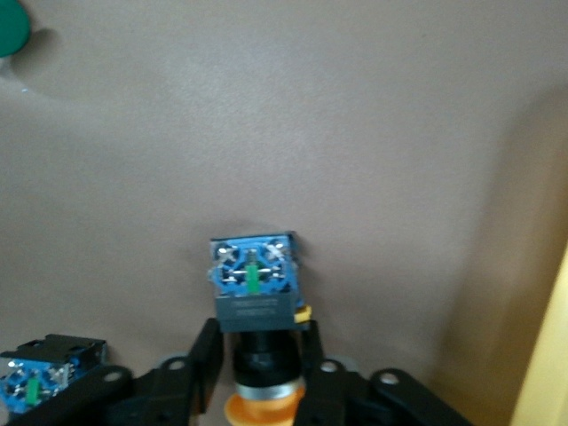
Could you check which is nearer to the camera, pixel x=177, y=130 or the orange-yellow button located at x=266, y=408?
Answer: orange-yellow button located at x=266, y=408
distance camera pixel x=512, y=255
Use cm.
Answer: 15
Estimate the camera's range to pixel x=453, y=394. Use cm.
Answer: 16
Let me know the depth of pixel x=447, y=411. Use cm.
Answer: 9
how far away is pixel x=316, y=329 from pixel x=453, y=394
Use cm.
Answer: 7
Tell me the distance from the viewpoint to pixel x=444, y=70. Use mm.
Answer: 157
